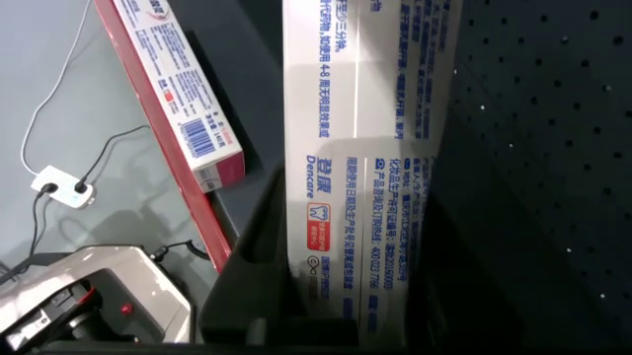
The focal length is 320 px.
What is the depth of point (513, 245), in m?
0.346
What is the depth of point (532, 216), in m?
0.354
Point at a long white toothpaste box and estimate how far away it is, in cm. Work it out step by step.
Location: (202, 131)
Endpoints: (158, 98), (203, 76)
Span in the image = √((203 − 158)² + (98 − 76)²) = 50 px
True span ≈ 4.2 cm
Distance = focal length × true span / span in the image = 320 × 4.2 / 50 = 26.9 cm
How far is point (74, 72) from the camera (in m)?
1.276
